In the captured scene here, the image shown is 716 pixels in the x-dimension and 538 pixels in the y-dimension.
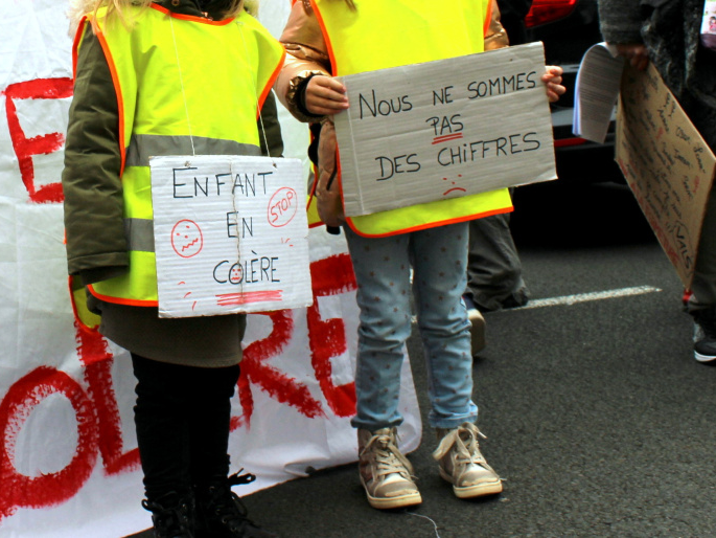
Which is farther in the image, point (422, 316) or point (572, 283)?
point (572, 283)

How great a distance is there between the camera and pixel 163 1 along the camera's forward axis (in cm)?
194

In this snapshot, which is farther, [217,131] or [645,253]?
[645,253]

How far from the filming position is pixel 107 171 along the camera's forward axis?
186 cm

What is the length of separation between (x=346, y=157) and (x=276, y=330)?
613 millimetres

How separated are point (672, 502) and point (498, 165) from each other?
901 millimetres

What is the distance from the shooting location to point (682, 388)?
3.09 meters

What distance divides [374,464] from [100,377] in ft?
2.32

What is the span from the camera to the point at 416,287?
2449 millimetres

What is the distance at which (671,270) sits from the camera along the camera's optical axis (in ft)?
15.4

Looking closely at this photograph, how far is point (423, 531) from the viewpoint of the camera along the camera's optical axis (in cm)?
224

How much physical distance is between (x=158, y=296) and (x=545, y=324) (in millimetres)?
2376

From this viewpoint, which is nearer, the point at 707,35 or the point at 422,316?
the point at 422,316

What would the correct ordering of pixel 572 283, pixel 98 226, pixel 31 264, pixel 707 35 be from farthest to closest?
pixel 572 283
pixel 707 35
pixel 31 264
pixel 98 226

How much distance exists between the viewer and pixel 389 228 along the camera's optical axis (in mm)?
2244

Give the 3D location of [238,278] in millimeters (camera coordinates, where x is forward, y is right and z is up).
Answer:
(1886, -235, -20)

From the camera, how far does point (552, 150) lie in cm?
229

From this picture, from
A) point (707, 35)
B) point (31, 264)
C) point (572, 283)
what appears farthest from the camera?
point (572, 283)

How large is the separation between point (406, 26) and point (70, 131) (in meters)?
0.80

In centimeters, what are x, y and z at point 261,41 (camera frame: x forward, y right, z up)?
(210, -21, 50)

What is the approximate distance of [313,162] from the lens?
2430 mm

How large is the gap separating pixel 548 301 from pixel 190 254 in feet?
8.86

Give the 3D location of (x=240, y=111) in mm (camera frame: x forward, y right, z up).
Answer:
(2044, -250, 336)
